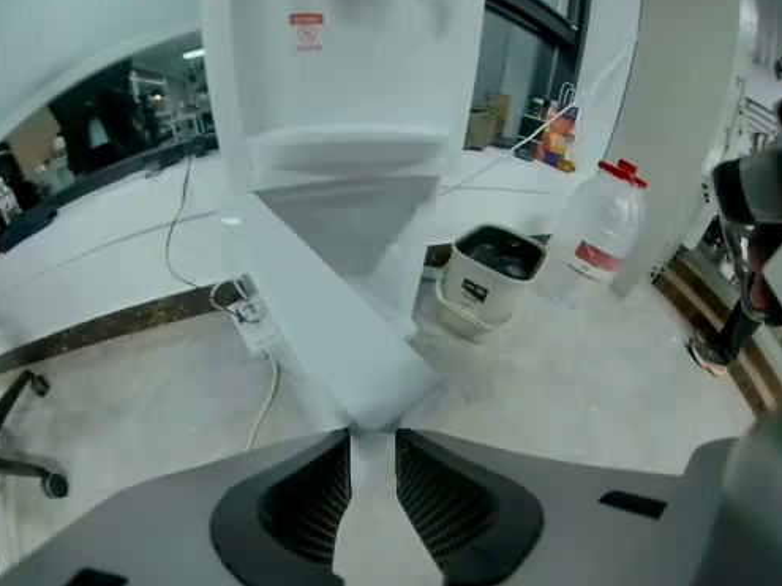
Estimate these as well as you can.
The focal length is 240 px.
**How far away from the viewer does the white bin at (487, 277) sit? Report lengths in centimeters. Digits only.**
45.4

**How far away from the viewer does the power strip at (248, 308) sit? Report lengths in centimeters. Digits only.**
59.7

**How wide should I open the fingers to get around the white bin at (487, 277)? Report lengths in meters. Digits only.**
0.171

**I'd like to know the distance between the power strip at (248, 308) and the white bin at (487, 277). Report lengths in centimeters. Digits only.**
58.5

